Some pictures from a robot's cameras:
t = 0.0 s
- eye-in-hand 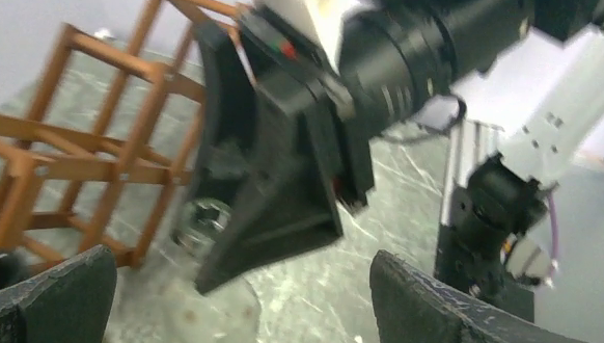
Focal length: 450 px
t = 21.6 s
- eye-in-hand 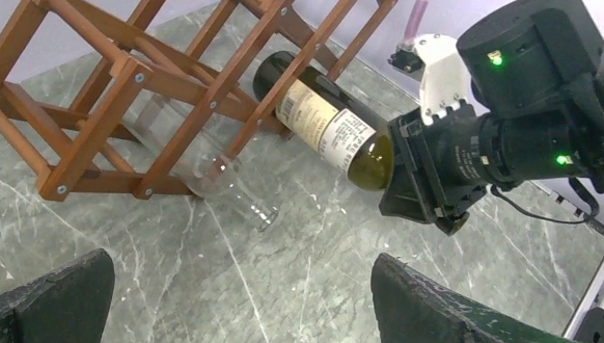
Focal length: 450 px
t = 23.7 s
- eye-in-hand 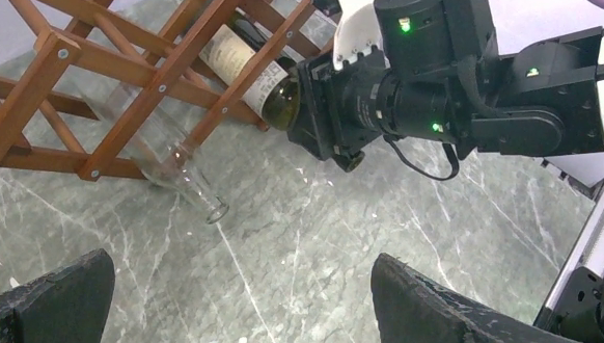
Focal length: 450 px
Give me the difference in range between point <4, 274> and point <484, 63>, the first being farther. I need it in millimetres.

Around 86 mm.

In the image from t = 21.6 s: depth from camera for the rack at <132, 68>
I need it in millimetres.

Around 310 mm.

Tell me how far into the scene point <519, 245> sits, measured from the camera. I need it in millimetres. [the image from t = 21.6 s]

Around 600 mm.

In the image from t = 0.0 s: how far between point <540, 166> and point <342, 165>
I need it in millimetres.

Around 373 mm.

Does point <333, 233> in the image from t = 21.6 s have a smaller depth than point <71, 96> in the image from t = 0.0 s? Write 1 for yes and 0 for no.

1

